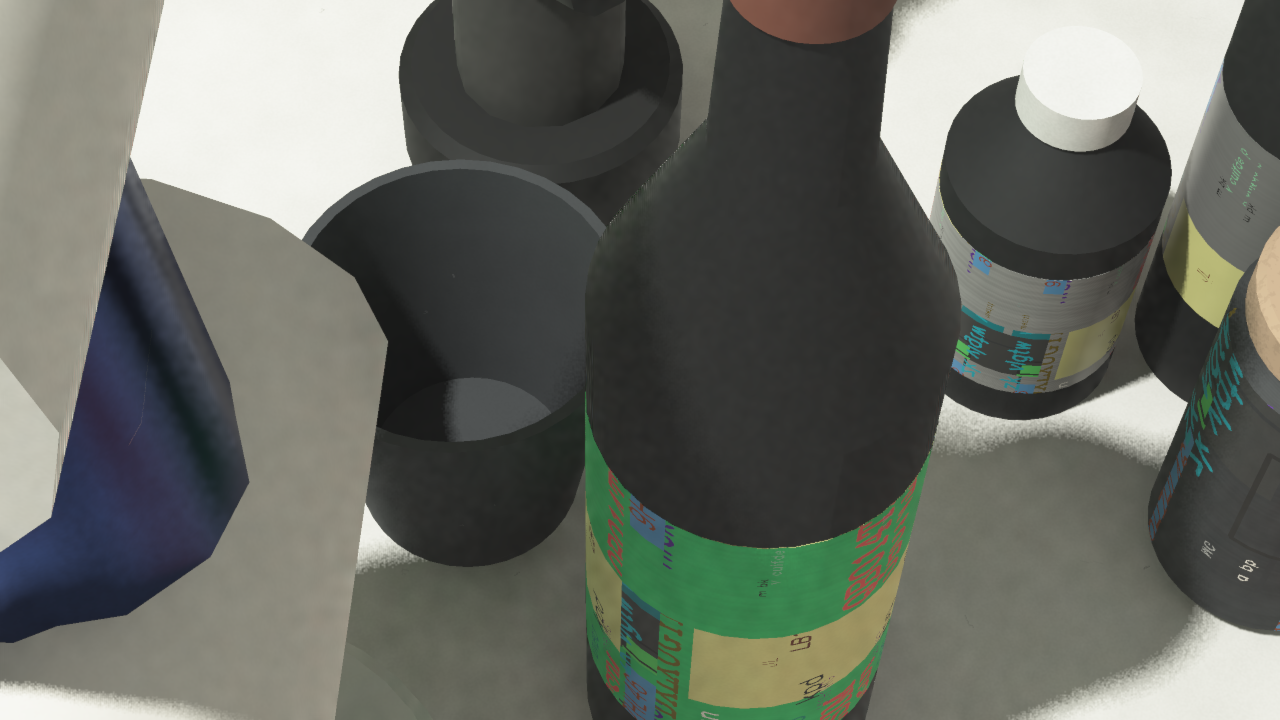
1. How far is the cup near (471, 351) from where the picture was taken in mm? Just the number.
673
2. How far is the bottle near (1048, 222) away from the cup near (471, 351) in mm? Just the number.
169
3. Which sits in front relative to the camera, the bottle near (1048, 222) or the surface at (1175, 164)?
bottle near (1048, 222)
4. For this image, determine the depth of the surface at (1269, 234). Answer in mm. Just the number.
612
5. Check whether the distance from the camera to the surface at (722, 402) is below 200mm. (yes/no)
no
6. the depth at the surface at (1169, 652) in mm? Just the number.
644
